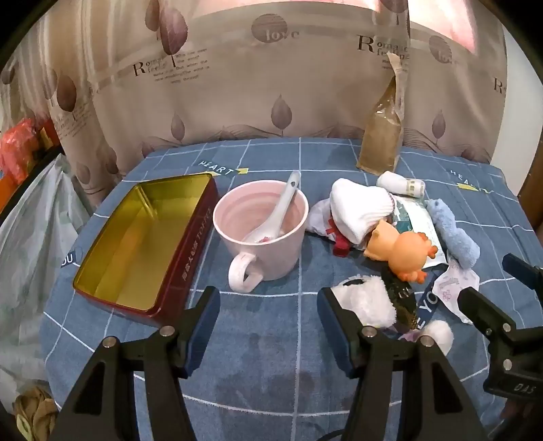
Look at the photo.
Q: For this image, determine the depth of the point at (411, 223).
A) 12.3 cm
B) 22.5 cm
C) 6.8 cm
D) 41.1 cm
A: B) 22.5 cm
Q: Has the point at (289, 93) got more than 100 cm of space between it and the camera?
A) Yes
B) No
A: B) No
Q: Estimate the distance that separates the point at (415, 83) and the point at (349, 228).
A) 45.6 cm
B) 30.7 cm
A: A) 45.6 cm
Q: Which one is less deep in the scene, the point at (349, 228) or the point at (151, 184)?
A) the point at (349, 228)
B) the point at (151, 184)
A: A) the point at (349, 228)
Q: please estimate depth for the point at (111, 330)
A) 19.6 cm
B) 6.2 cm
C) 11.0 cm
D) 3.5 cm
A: A) 19.6 cm
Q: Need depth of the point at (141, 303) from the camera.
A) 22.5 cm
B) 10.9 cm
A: A) 22.5 cm
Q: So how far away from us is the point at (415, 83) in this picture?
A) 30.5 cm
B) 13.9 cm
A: A) 30.5 cm
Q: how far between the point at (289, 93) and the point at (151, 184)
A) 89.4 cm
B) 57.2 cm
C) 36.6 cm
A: C) 36.6 cm
